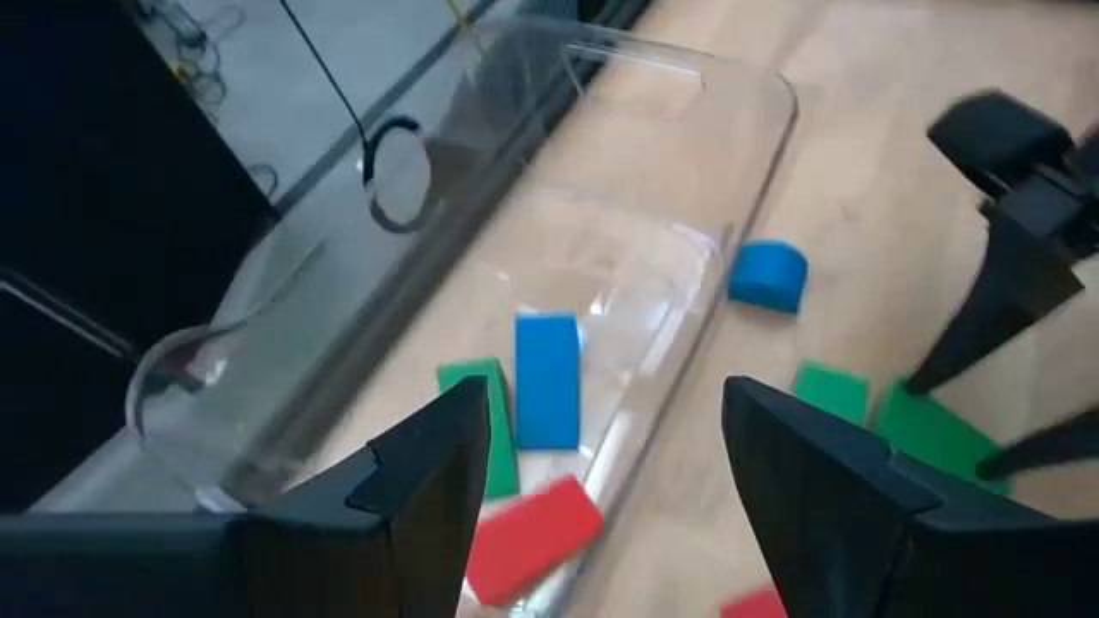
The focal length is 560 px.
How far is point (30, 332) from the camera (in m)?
0.988
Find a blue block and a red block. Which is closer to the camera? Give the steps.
Blue block: pixel (548, 378), depth ≈ 26.8 cm
Red block: pixel (534, 533), depth ≈ 24.0 cm
Compare the depths: 24.0 < 26.8
Answer: red block
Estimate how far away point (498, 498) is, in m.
0.257
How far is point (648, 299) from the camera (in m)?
0.307
